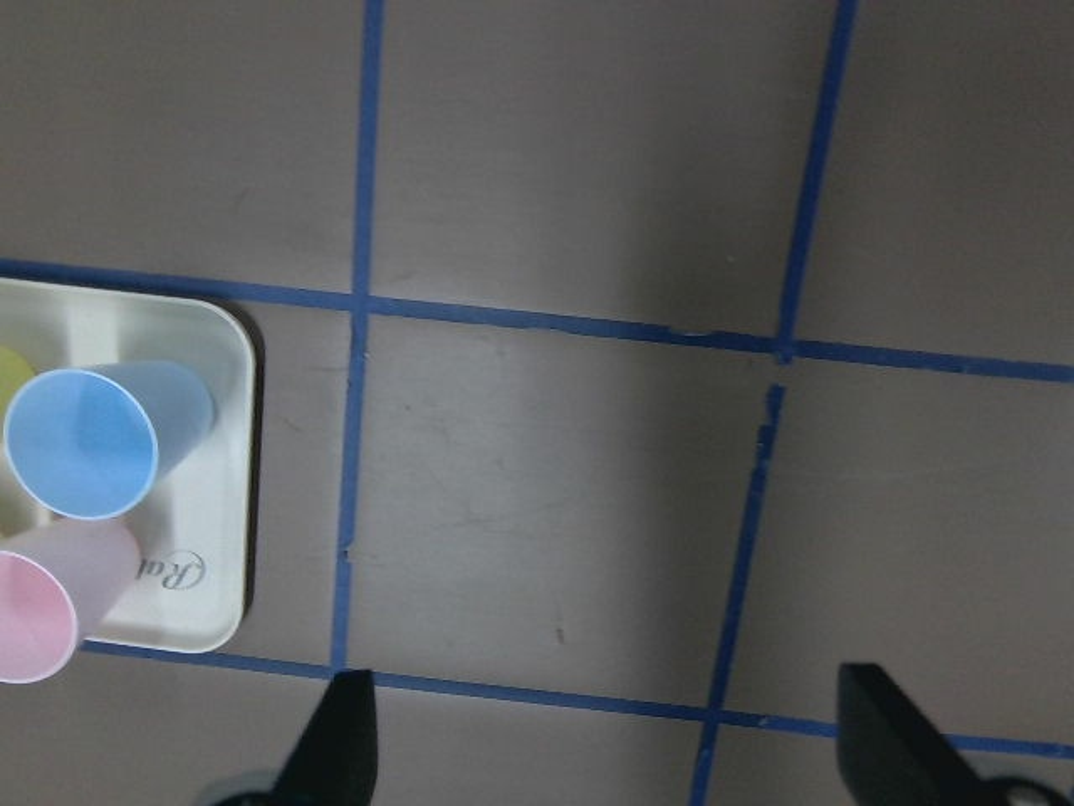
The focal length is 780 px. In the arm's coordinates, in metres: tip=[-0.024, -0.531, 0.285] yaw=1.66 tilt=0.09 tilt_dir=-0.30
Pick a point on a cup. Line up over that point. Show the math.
Cup: at (94, 432)
Where the gripper would land: (583, 405)
Error right in the image ≈ -0.266 m
Error up in the image ≈ -0.003 m
Image right, in the arm's axes = (cos(yaw), sin(yaw)) = (cos(1.66), sin(1.66)) = (-0.089, 0.996)
Image up, in the arm's axes = (-sin(yaw), cos(yaw)) = (-0.996, -0.089)
Move = error right * image right + error up * image up = -0.266 * (-0.089, 0.996) + (-0.003) * (-0.996, -0.089) = (0.027, -0.265) m
Target = tip + move = (-0.024, -0.531) + (0.027, -0.265) = (0.003, -0.796) m
Distance to move = sqrt(0.027^2 + (-0.265)^2) = 0.266 m
Lined up to begin with (within 0.02 m)? 0.266 >= 0.02, so no
